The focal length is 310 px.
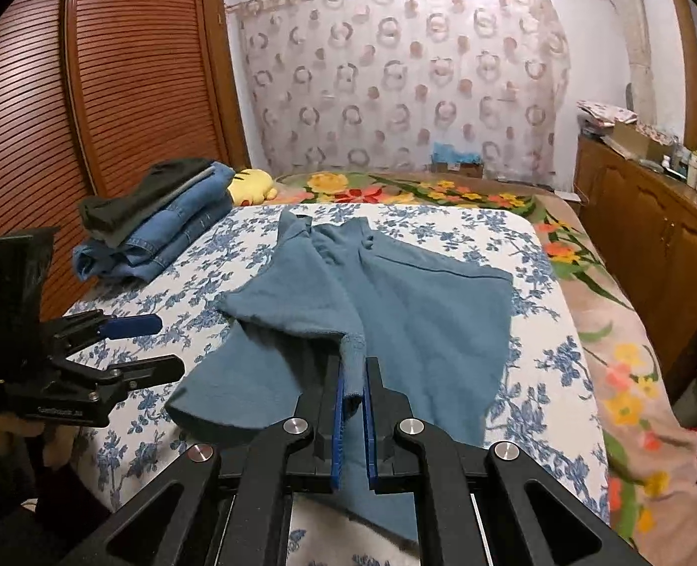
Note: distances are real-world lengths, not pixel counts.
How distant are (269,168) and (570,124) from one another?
2.209m

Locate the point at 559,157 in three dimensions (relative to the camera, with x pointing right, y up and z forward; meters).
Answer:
(1.395, 0.845, 1.615)

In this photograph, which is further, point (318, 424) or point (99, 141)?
point (99, 141)

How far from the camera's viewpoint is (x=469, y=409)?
0.192 metres

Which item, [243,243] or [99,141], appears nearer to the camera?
[243,243]

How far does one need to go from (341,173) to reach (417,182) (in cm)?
39.6

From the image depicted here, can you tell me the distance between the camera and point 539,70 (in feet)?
4.370

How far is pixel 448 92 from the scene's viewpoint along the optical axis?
5.380 feet

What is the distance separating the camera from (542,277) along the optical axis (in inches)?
11.92

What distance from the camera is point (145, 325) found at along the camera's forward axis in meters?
0.238

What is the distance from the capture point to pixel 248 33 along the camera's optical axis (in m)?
1.649

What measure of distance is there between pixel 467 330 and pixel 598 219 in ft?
5.906

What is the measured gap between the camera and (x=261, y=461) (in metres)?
0.064

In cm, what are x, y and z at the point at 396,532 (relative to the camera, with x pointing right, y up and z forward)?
(2.6, -13.9, 13.3)

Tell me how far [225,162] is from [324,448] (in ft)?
4.836

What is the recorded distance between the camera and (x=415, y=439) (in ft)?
0.241

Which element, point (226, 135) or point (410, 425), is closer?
point (410, 425)

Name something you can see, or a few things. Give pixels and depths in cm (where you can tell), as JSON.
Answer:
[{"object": "blue pants", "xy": [379, 308], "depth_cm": 29.1}, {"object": "blanket", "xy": [618, 362]}, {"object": "yellow soft toy", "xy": [253, 185], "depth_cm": 120.3}, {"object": "bed", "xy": [544, 373], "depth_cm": 21.0}]
